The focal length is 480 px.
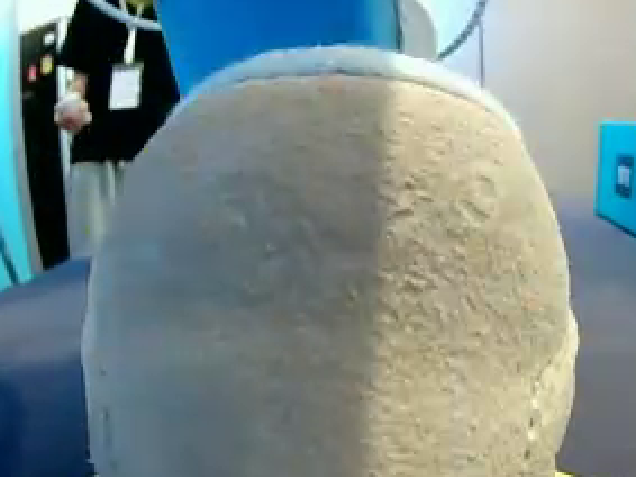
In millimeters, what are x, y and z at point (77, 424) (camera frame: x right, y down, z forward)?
(-111, 81, 183)

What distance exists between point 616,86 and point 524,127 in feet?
1.358

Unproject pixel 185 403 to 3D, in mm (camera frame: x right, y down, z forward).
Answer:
(-17, 20, 55)

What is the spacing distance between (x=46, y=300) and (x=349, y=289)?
0.372m

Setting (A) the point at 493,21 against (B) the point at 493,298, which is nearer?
(B) the point at 493,298

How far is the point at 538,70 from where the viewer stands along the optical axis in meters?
1.609

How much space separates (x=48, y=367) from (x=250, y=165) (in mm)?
243

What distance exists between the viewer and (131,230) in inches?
2.53

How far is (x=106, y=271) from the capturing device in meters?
0.066

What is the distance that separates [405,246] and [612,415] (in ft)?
0.601

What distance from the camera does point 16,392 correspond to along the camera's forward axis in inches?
8.08

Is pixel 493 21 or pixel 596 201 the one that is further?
pixel 493 21

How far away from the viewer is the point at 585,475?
5.44 inches

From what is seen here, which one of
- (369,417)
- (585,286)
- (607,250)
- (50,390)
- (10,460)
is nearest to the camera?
(369,417)

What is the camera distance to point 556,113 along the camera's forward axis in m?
1.602

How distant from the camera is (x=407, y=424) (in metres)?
0.052

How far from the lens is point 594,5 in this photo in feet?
4.556

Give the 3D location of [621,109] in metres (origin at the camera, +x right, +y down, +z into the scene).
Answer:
(1.081, -0.498, 1.416)

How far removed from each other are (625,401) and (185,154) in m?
0.218

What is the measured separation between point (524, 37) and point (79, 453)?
1920 mm

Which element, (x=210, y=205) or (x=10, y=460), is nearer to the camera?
(x=210, y=205)

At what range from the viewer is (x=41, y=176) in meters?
2.411

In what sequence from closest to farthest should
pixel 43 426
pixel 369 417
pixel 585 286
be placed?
pixel 369 417
pixel 43 426
pixel 585 286
